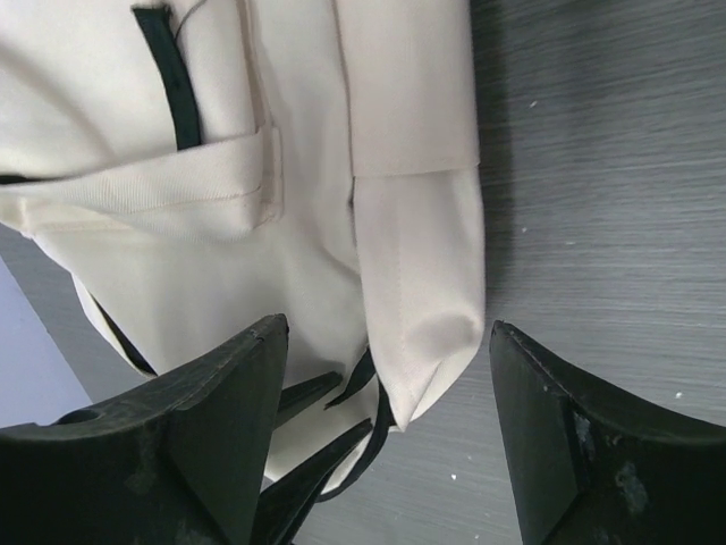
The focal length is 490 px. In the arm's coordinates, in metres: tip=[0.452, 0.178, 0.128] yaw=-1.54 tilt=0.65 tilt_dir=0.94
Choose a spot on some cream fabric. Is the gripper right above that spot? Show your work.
Cream fabric: at (306, 218)
Where the gripper would land: (471, 248)
Gap right in the picture ~ -0.064 m
Gap up in the picture ~ 0.008 m
Picture right, in the arm's axes = (cos(yaw), sin(yaw)) = (cos(-1.54), sin(-1.54)) = (0.031, -1.000)
Picture up, in the arm's axes = (-sin(yaw), cos(yaw)) = (1.000, 0.031)
Move = gap right * picture right + gap up * picture up = -0.064 * (0.031, -1.000) + 0.008 * (1.000, 0.031) = (0.006, 0.064) m
New position = tip + move = (0.452, 0.178) + (0.006, 0.064) = (0.458, 0.242) m
Distance to move = sqrt(0.006**2 + 0.064**2) = 0.064 m
Lined up (within 0.02 m)? 0.064 >= 0.02, so no
